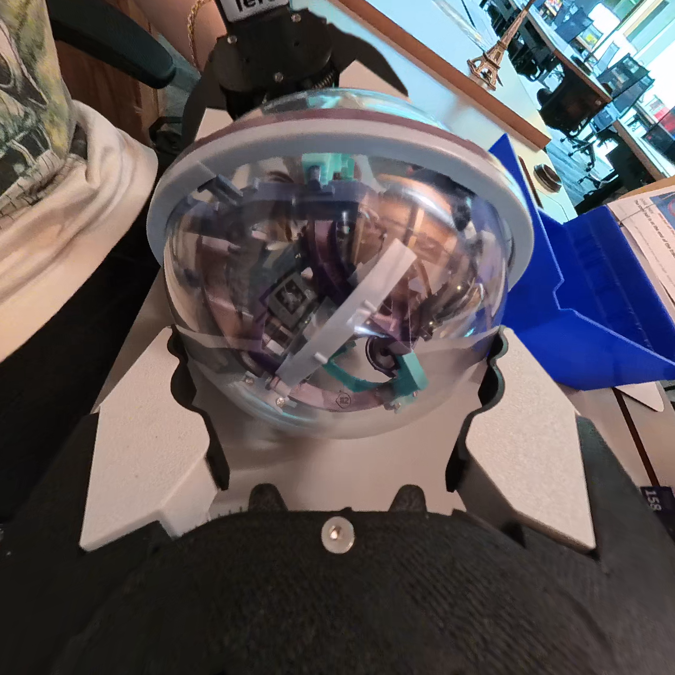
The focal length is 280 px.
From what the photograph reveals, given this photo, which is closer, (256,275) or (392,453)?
(256,275)

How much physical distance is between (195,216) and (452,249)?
0.083 m

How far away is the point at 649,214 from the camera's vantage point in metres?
0.393

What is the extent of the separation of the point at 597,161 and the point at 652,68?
1.074 meters

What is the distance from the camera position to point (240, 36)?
17.1 cm

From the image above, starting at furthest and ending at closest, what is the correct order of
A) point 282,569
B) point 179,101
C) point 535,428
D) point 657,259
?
point 179,101 → point 657,259 → point 535,428 → point 282,569

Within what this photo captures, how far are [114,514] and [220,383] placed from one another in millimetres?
58

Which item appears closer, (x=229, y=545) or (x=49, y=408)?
(x=229, y=545)

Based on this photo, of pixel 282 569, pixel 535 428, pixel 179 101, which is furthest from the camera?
pixel 179 101

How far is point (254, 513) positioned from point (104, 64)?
1.057m

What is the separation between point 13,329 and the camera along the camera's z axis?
0.203m

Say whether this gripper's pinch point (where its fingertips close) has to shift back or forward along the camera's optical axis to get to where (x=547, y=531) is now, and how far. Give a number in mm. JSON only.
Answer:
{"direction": "back", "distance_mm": 98}

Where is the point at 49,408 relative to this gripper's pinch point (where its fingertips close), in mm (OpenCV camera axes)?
(-208, 66, 52)

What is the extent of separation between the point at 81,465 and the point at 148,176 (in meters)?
0.353

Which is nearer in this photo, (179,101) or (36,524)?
(36,524)

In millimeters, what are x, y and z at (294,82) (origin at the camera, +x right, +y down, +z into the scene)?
(-25, -149, 165)

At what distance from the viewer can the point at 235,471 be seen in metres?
0.170

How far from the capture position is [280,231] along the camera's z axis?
8.6 centimetres

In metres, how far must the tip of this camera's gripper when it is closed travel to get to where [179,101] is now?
1.696

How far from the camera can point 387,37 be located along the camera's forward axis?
654 mm

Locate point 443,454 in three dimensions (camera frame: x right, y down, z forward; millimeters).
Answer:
(89, 99, 239)

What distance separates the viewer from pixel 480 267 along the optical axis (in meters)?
0.096

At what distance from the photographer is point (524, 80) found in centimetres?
348.9

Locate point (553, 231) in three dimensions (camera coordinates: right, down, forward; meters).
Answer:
(0.354, -0.174, 0.465)

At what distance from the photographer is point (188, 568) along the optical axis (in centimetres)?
4.5

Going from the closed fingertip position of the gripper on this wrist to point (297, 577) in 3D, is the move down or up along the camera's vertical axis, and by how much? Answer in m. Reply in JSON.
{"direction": "down", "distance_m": 0.052}

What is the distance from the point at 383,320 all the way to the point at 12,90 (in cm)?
31.2
